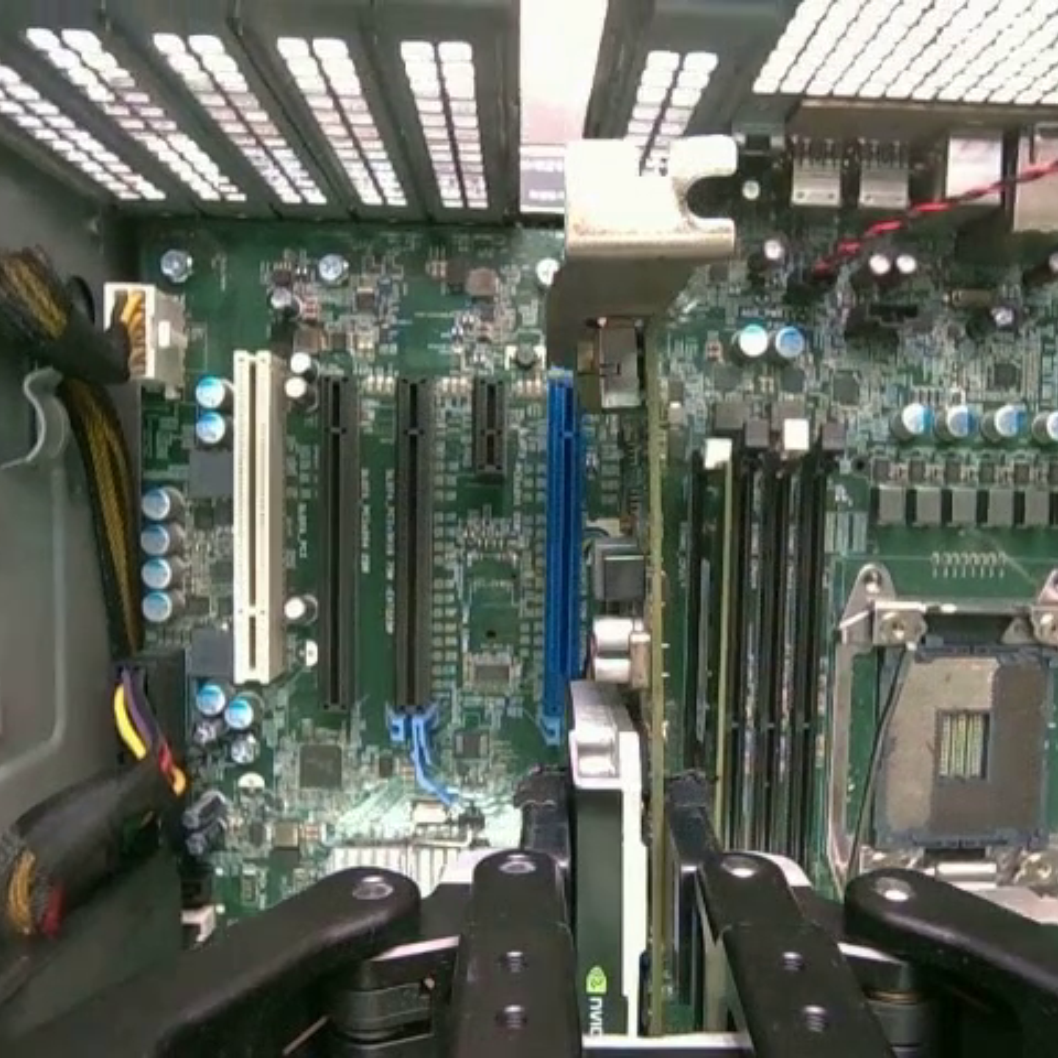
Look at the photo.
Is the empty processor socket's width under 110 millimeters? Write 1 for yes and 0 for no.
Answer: 1
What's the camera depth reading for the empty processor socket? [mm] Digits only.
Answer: 247
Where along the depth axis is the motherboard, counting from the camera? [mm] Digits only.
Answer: 240
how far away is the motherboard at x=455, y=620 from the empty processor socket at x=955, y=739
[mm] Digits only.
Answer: 146
